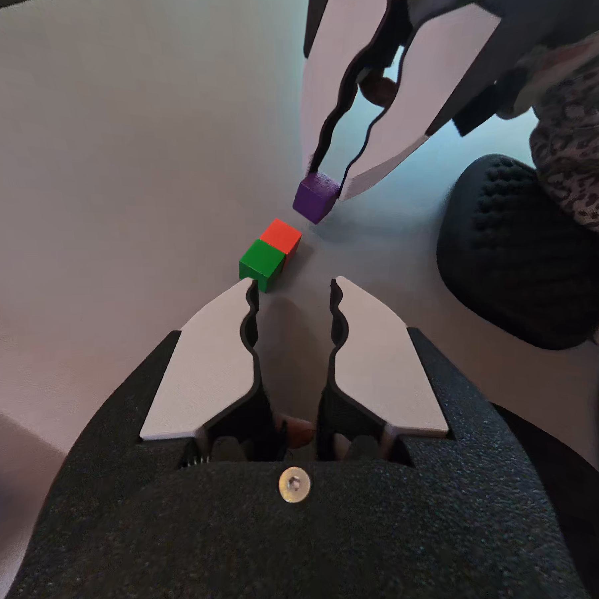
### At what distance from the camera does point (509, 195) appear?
Approximately 23.1cm.

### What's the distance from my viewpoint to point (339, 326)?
Depth: 10.3cm.

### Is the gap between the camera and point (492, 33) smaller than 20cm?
Yes

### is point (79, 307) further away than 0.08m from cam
Yes

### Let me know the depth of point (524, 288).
Approximately 19.1cm.

